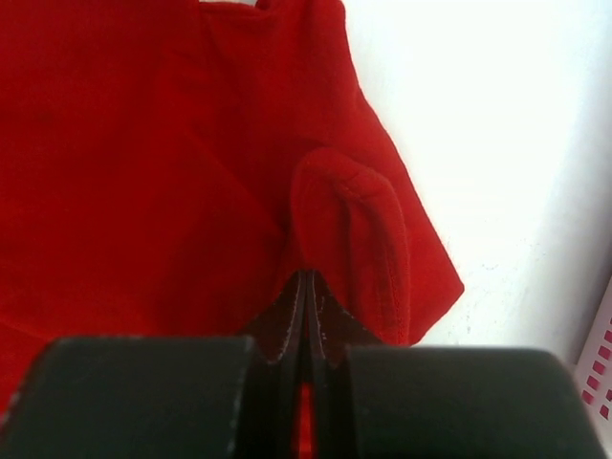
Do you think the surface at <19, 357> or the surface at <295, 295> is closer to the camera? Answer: the surface at <295, 295>
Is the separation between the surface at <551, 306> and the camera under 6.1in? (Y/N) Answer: N
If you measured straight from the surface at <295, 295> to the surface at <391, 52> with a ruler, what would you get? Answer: approximately 4.6in
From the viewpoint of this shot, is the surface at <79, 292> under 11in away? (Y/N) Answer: Y
